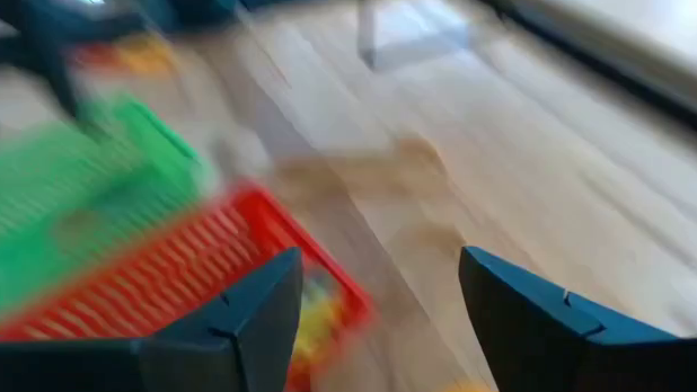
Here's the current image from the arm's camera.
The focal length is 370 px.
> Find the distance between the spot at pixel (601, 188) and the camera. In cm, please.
29.1 centimetres
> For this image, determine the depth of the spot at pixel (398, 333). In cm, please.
22.1 centimetres
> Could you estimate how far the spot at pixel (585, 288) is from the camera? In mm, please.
236 millimetres
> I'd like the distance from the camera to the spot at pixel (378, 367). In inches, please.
8.2 inches
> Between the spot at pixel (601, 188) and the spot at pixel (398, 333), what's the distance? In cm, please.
20.8 centimetres
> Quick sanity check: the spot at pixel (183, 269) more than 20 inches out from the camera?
nope
